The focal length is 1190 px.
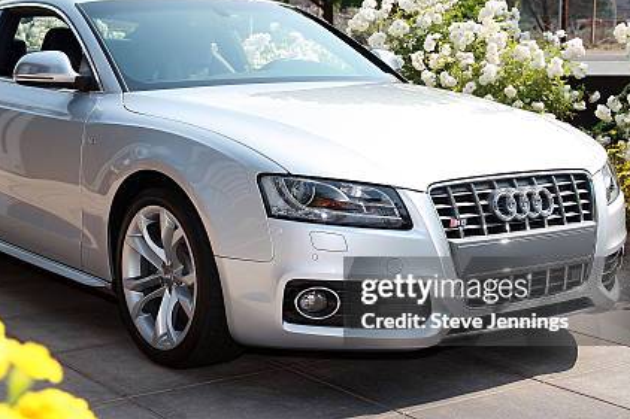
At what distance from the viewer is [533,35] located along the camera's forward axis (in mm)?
13358

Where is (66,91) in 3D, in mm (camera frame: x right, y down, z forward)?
(-1175, -558, 5585)

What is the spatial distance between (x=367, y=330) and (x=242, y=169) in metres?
0.76

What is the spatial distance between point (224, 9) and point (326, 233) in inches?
82.5

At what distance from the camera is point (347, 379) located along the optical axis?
193 inches

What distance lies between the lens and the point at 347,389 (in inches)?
187

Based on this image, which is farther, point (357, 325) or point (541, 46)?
point (541, 46)

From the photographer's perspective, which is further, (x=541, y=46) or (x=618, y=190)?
(x=541, y=46)

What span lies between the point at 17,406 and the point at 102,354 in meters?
4.19

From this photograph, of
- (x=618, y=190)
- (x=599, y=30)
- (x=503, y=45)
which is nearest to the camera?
(x=618, y=190)

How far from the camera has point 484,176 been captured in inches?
178

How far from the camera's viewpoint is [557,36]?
941cm

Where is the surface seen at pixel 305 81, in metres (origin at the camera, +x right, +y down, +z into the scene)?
(-0.05, -0.62, 5.76)

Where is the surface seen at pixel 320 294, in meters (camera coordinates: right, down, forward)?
(0.02, 0.32, 4.42)

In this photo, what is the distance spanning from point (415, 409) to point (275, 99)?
4.92 ft

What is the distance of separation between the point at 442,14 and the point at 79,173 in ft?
17.2

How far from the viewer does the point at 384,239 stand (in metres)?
4.32

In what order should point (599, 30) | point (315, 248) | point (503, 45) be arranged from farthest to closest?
1. point (599, 30)
2. point (503, 45)
3. point (315, 248)

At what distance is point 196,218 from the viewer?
15.2ft

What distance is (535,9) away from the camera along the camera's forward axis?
7321 centimetres

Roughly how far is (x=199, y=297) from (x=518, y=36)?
582 centimetres

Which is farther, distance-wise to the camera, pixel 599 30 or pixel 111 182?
pixel 599 30

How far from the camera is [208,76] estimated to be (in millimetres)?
5545
